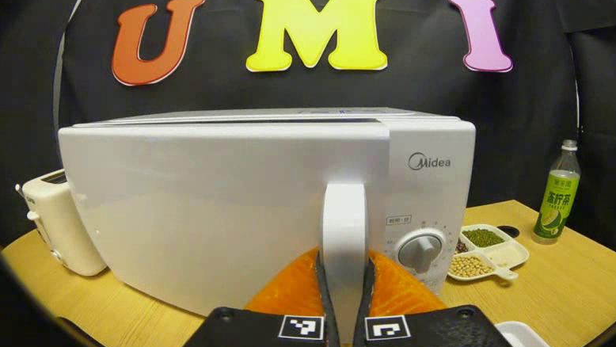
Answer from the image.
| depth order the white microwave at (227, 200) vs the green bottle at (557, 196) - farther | The green bottle. |
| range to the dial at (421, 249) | 164 mm. |
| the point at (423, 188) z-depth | 153 mm. |
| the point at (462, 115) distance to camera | 516 mm. |
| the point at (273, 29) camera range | 501 mm. |
